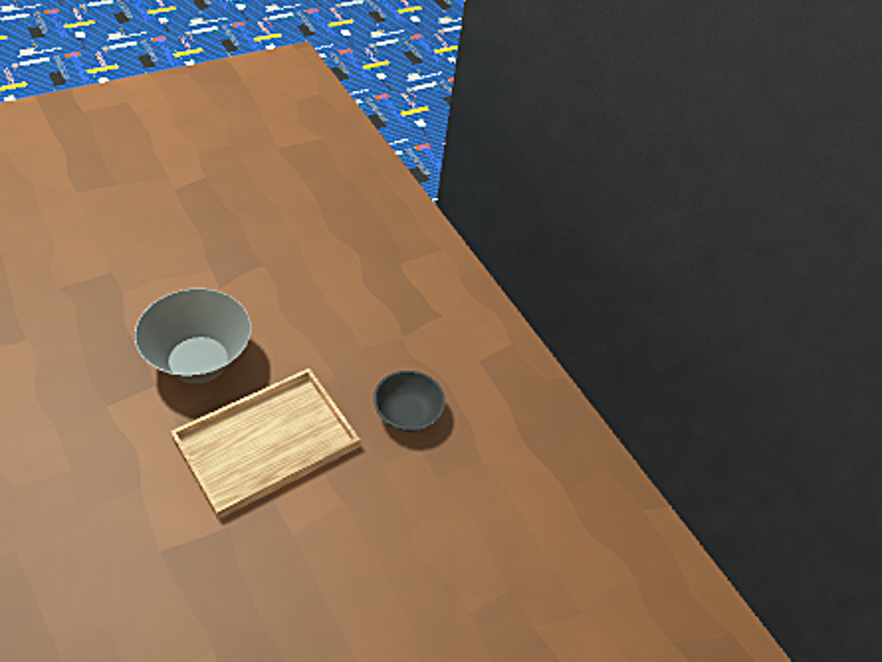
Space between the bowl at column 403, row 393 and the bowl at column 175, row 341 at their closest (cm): 14.8
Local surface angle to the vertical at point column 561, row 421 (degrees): 90
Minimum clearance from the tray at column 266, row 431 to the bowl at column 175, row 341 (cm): 3.7
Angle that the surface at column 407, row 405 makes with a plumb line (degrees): 88
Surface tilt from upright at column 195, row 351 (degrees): 90
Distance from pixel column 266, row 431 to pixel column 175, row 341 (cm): 16.1
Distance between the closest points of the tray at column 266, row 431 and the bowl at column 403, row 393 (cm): 3.2
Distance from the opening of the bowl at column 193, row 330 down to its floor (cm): 5.2
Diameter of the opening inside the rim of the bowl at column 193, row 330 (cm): 12.0
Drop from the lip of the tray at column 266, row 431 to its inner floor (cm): 1.2
